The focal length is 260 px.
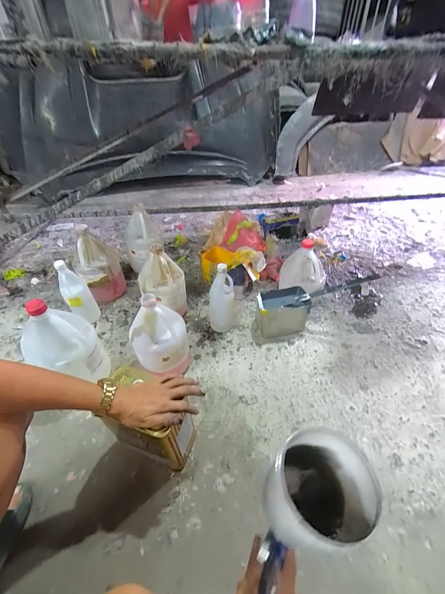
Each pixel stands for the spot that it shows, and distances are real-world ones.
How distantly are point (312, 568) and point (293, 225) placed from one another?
1.101 meters

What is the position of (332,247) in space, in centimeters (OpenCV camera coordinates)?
(52.6, -23.5, 125.2)

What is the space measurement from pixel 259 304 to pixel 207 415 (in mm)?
370

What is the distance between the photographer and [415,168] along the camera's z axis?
6.318 ft

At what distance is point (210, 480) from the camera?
619 mm

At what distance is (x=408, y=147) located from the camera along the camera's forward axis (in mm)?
1850

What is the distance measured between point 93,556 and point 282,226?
1.203 meters

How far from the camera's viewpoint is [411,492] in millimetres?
594

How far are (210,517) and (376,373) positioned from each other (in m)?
0.606

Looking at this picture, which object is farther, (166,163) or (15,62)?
(166,163)

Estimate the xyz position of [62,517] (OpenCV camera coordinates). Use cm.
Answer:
(-35.3, 48.7, 57.8)

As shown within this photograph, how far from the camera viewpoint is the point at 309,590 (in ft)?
1.598

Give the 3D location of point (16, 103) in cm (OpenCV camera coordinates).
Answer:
(-105.7, -99.3, 134.2)

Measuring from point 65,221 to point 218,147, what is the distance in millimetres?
993

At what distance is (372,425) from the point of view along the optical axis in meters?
0.699

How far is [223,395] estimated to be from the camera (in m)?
0.766

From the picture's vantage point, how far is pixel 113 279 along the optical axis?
99.3 centimetres

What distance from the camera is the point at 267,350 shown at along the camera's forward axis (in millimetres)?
872

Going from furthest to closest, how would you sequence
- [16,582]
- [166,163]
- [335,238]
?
[166,163] > [335,238] > [16,582]

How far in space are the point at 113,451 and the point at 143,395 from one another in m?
0.291

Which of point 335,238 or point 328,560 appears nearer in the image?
point 328,560

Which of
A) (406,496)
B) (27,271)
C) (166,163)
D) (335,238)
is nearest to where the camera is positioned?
(406,496)
